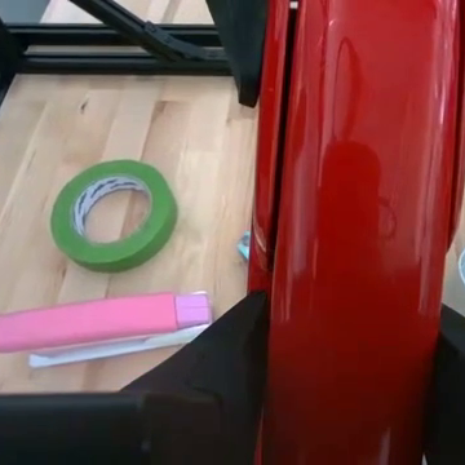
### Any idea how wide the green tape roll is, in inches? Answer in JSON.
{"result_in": 4.8}

